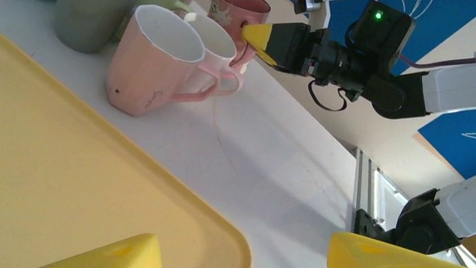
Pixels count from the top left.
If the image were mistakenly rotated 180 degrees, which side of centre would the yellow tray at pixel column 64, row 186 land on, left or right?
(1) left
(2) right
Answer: (2)
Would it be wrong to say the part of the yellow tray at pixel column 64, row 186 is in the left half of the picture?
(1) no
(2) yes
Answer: (1)
